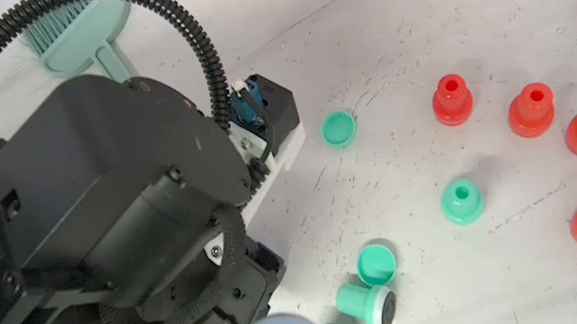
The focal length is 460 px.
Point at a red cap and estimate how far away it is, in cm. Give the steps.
Pixel: (532, 104)
Edges: (531, 83), (531, 137)
Size in the image = 137 - 83 = 54 px
Actual size: about 3.6 cm
Depth = focal length * actual size / size in the image = 460 * 3.6 / 54 = 30.7 cm
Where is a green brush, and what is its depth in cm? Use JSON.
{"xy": [71, 35], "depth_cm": 48.9}
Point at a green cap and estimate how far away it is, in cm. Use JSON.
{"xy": [464, 201], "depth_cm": 27.7}
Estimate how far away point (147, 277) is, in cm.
15.4
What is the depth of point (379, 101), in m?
0.355
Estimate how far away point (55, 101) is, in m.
0.135
